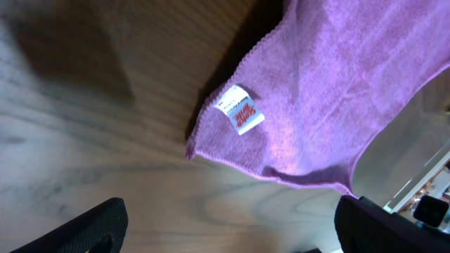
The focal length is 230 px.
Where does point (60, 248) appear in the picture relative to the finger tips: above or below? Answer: below
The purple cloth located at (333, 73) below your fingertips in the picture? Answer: no
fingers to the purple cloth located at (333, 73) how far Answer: 6 inches
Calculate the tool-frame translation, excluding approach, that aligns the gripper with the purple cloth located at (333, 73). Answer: right by 4 inches, up by 1 inch
